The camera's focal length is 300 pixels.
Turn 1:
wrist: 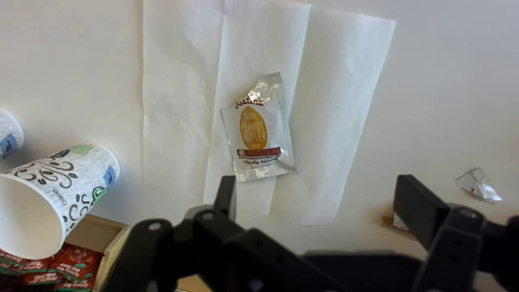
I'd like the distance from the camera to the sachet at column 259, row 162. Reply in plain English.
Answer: The camera is 32.7 centimetres from the sachet at column 259, row 162.
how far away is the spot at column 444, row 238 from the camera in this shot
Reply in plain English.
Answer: Maybe 9.4 centimetres.
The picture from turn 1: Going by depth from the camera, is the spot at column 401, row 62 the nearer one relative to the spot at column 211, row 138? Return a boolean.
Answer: true
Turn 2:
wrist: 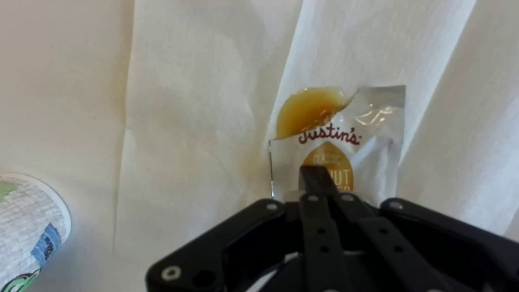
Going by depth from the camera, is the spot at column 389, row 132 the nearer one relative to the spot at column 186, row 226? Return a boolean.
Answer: true
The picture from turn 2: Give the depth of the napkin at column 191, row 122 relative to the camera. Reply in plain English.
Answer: It's roughly 16.8 centimetres from the lens.
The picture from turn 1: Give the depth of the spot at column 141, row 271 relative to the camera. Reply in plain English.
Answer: Its depth is about 8.6 centimetres.
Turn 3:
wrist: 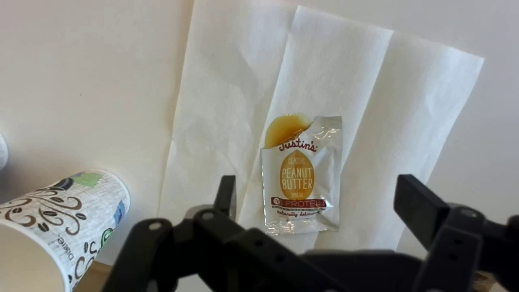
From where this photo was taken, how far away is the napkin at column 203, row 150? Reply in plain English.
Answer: The napkin at column 203, row 150 sits about 27.5 centimetres away.
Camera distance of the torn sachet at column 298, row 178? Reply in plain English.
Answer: Roughly 27.1 centimetres from the viewpoint.
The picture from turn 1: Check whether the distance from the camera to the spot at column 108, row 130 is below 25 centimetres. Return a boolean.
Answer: false
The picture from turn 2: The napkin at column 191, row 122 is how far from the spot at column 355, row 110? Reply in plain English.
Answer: 8.9 centimetres or so.
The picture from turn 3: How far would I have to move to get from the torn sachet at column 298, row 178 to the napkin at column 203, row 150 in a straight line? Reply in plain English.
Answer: Around 9.1 centimetres.
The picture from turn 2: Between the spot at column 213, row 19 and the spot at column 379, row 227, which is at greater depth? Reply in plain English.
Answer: The spot at column 213, row 19.
